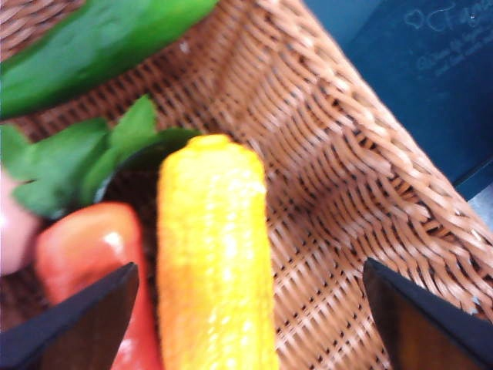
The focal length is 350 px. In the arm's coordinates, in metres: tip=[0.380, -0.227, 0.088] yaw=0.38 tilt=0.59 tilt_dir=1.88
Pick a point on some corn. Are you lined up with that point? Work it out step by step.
Corn: at (215, 262)
Where the gripper would land: (254, 269)
Gap right in the image: about -0.014 m
Gap up in the image: about 0.002 m
Image right, in the arm's axes = (cos(yaw), sin(yaw)) = (cos(0.38), sin(0.38)) = (0.929, 0.371)
Image up, in the arm's axes = (-sin(yaw), cos(yaw)) = (-0.371, 0.929)
Move = gap right * image right + gap up * image up = -0.014 * (0.929, 0.371) + 0.002 * (-0.371, 0.929) = (-0.014, -0.003) m
Goal = tip + move = (0.380, -0.227) + (-0.014, -0.003) = (0.366, -0.230) m
Distance to move = sqrt((-0.014)^2 + (-0.003)^2) = 0.014 m
Lined up (within 0.02 m)? 0.014 < 0.02, so yes
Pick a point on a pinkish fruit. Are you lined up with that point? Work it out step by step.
Pinkish fruit: at (11, 240)
Where the gripper would land: (254, 269)
Gap right in the image: about -0.094 m
Gap up in the image: about 0.012 m
Image right, in the arm's axes = (cos(yaw), sin(yaw)) = (cos(0.38), sin(0.38)) = (0.929, 0.371)
Image up, in the arm's axes = (-sin(yaw), cos(yaw)) = (-0.371, 0.929)
Move = gap right * image right + gap up * image up = -0.094 * (0.929, 0.371) + 0.012 * (-0.371, 0.929) = (-0.092, -0.024) m
Goal = tip + move = (0.380, -0.227) + (-0.092, -0.024) = (0.288, -0.251) m
Distance to move = sqrt((-0.092)^2 + (-0.024)^2) = 0.095 m
Lined up (within 0.02 m)? 0.095 >= 0.02, so no
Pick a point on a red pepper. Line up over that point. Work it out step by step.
Red pepper: at (100, 262)
Where the gripper would land: (254, 269)
Gap right in the image: about -0.057 m
Gap up in the image: about 0.003 m
Image right, in the arm's axes = (cos(yaw), sin(yaw)) = (cos(0.38), sin(0.38)) = (0.929, 0.371)
Image up, in the arm's axes = (-sin(yaw), cos(yaw)) = (-0.371, 0.929)
Move = gap right * image right + gap up * image up = -0.057 * (0.929, 0.371) + 0.003 * (-0.371, 0.929) = (-0.054, -0.018) m
Goal = tip + move = (0.380, -0.227) + (-0.054, -0.018) = (0.326, -0.245) m
Distance to move = sqrt((-0.054)^2 + (-0.018)^2) = 0.057 m
Lined up before moving (within 0.02 m)? 0.057 >= 0.02, so no
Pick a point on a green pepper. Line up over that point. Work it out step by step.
Green pepper: at (92, 46)
Where the gripper would land: (254, 269)
Gap right in the image: about -0.067 m
Gap up in the image: about 0.093 m
Image right, in the arm's axes = (cos(yaw), sin(yaw)) = (cos(0.38), sin(0.38)) = (0.929, 0.371)
Image up, in the arm's axes = (-sin(yaw), cos(yaw)) = (-0.371, 0.929)
Move = gap right * image right + gap up * image up = -0.067 * (0.929, 0.371) + 0.093 * (-0.371, 0.929) = (-0.097, 0.062) m
Goal = tip + move = (0.380, -0.227) + (-0.097, 0.062) = (0.283, -0.165) m
Distance to move = sqrt((-0.097)^2 + 0.062^2) = 0.115 m
Lined up before moving (within 0.02 m)? 0.115 >= 0.02, so no
